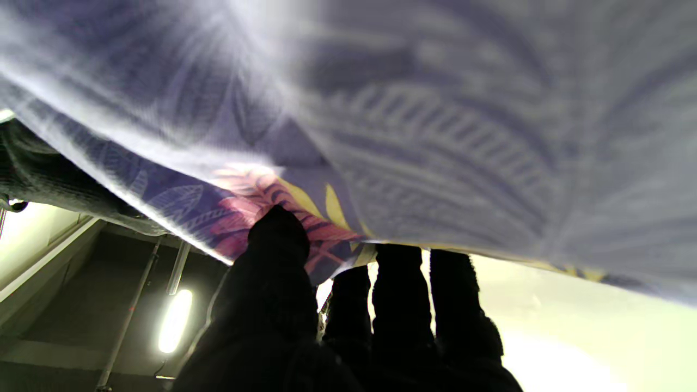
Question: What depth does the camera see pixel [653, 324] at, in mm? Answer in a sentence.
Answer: It's about 421 mm away.

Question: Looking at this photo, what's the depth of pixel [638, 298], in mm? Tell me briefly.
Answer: Roughly 441 mm.

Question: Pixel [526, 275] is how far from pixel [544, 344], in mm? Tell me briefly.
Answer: ~124 mm

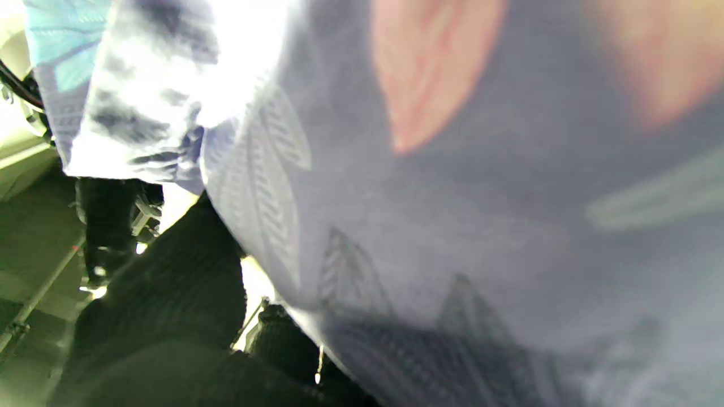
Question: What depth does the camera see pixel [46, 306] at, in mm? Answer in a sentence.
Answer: It's about 2671 mm away.

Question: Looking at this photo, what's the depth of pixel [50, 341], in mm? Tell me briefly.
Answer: Roughly 2648 mm.

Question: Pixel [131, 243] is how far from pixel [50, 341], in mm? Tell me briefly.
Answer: ~3725 mm

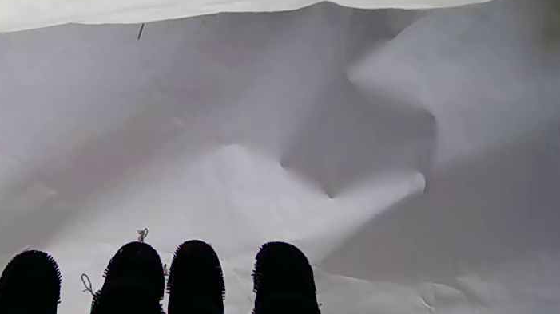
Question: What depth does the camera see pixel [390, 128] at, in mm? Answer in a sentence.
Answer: It's about 865 mm away.

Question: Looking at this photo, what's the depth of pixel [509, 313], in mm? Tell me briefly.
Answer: Roughly 860 mm.

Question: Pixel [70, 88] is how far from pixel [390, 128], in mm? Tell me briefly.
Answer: ~574 mm

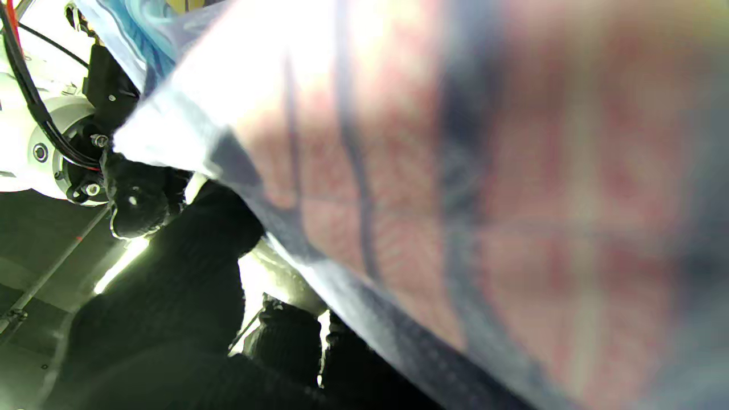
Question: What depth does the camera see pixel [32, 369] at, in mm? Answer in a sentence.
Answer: It's about 2528 mm away.

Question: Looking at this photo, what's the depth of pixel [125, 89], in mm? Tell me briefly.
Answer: Roughly 225 mm.

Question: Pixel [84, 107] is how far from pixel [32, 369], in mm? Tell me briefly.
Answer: ~3669 mm

